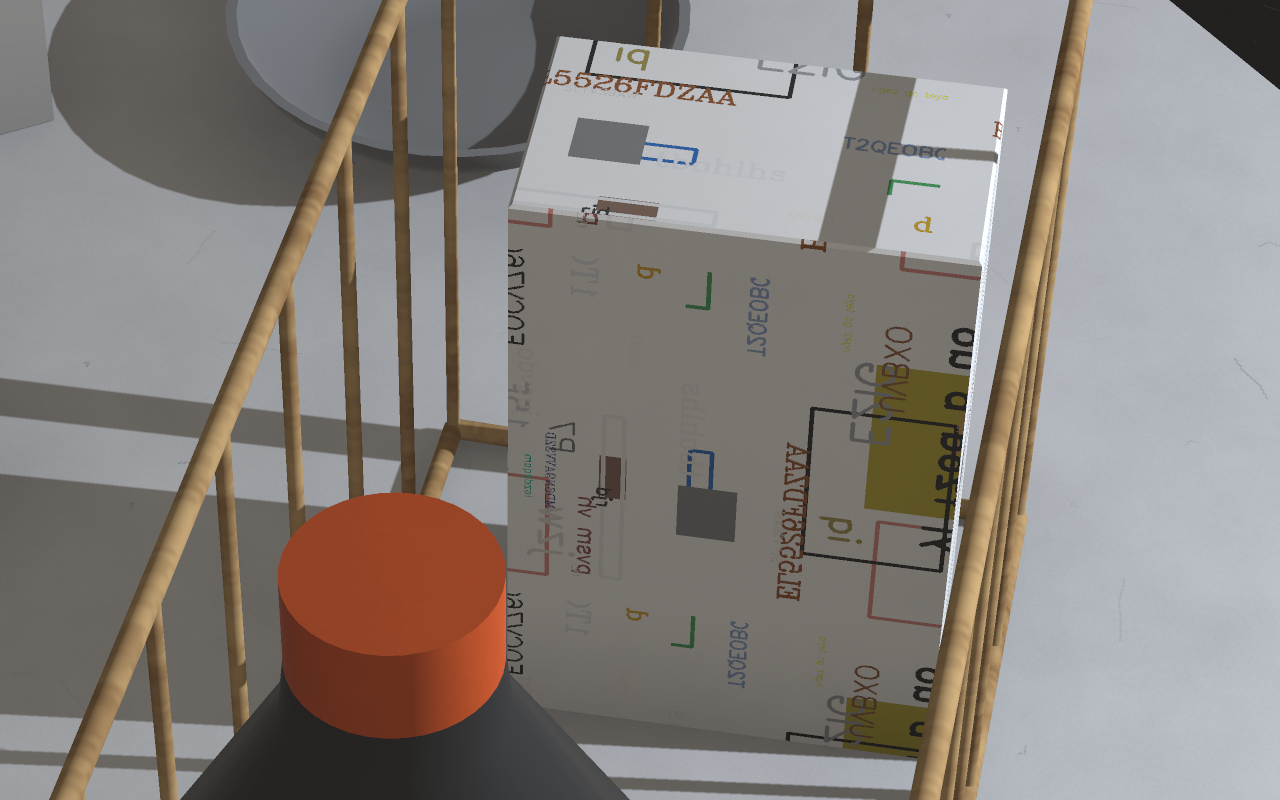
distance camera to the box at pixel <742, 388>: 82.7 centimeters
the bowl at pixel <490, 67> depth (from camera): 107.8 centimeters
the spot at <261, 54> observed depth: 105.7 centimeters
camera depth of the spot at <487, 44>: 108.5 centimeters
